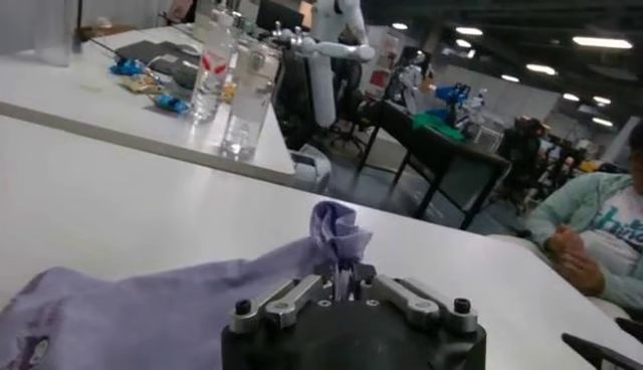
[request] Compare the depth of the spot at pixel column 528, row 326 and the spot at pixel column 131, row 248. Which is farther?
[reply] spot at pixel column 528, row 326
[request] how far away is the spot at pixel column 494, row 77 from the spot at pixel column 131, row 248
(in m) Digits only.
[reply] 6.086
[request] Depth to the spot at pixel column 462, row 265, please. (in m) Digits only.
[reply] 0.574
